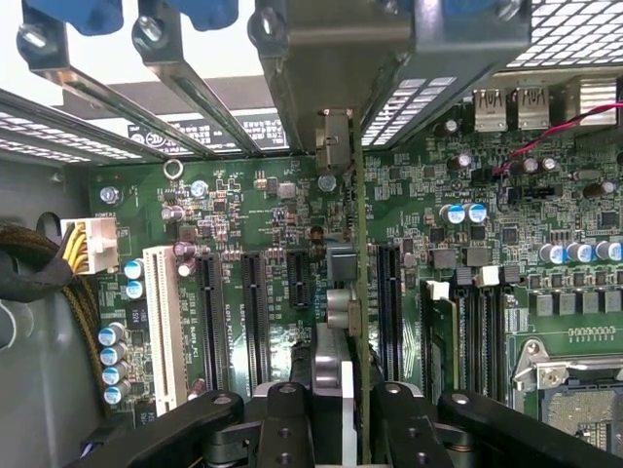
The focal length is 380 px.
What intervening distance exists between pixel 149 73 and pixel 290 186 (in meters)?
0.102

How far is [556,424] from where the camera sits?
0.590 ft

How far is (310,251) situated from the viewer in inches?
6.92

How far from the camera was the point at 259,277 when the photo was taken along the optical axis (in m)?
0.171

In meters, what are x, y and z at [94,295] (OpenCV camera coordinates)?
(-0.100, 0.027, 0.176)

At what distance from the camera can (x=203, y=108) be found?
0.098 metres

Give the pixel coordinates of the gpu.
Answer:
[358,293]

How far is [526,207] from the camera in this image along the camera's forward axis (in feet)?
0.576

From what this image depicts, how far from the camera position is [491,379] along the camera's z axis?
178 millimetres

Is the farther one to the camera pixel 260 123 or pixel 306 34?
pixel 260 123

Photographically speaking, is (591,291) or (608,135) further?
(591,291)

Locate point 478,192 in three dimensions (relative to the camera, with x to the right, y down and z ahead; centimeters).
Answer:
(7.7, -2.1, 17.5)

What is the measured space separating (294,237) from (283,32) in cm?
11.7

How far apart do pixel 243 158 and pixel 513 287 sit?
0.454ft

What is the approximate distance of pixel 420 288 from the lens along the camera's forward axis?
0.581 feet

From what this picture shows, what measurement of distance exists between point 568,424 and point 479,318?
0.068 meters

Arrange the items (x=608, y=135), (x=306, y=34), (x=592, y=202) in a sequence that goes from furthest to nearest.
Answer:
(x=592, y=202), (x=608, y=135), (x=306, y=34)

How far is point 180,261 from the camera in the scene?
17.2 centimetres
